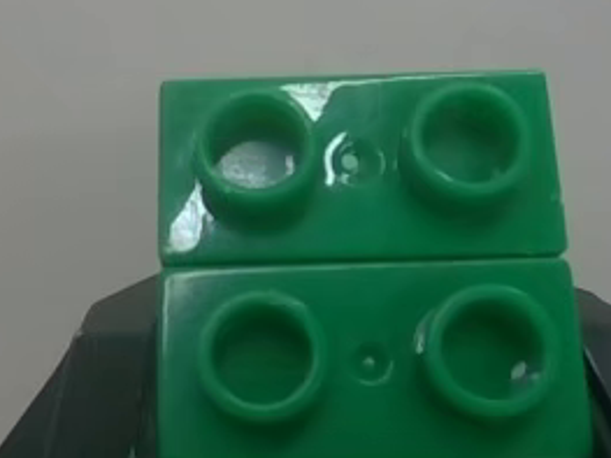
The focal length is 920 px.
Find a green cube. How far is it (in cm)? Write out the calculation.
Pixel: (365, 166)
Opposite edges: (161, 174), (556, 163)
Size in pixels = sqrt((556 - 161)^2 + (174 - 163)^2) = 395 px
Actual size ≈ 3.4 cm
Distance = focal length * actual size / size in pixels = 920 * 3.4 / 395 = 7.9 cm
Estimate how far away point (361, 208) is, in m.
0.08
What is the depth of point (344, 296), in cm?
7.6
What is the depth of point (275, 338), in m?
0.07
